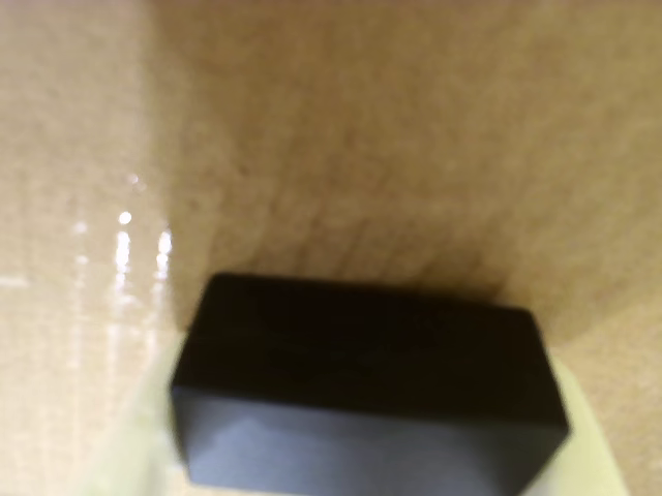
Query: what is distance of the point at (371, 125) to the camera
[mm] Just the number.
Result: 88
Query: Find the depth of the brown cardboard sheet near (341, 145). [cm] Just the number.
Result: 9.0
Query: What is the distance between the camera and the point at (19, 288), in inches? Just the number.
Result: 4.0
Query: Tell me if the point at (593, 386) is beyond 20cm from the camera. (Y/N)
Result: N
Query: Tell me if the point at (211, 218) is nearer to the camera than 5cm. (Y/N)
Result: N
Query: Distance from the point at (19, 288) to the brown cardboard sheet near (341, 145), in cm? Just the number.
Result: 4.3
